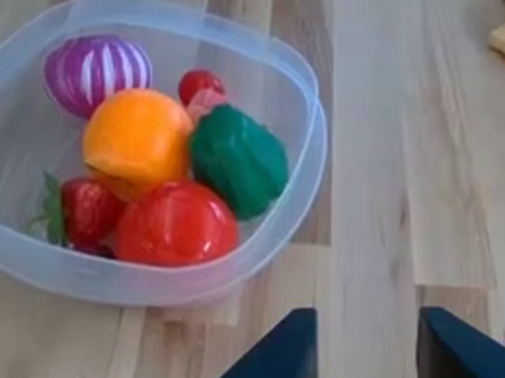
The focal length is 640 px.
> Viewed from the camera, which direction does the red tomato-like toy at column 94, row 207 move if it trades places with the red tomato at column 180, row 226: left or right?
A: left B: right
B
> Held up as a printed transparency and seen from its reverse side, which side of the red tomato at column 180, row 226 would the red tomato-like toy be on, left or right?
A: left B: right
B
